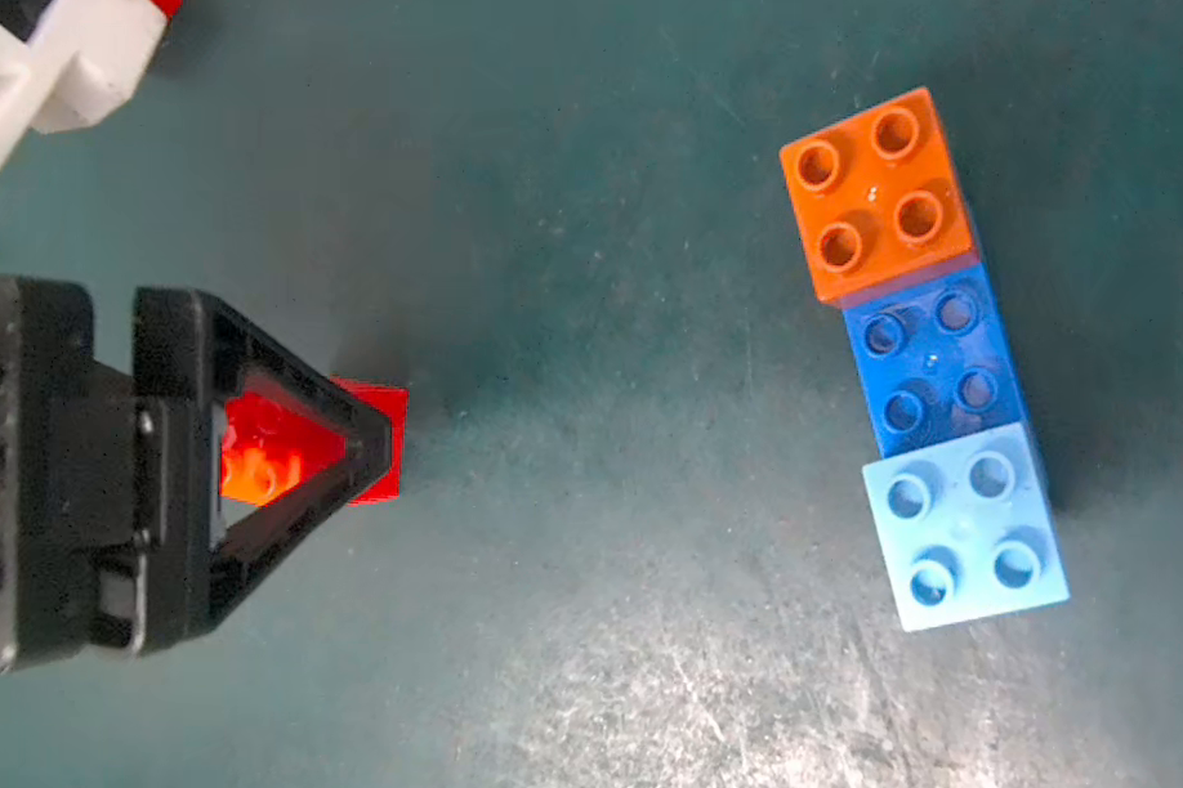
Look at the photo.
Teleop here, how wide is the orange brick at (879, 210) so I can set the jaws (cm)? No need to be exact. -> About 3 centimetres, judging by the image.
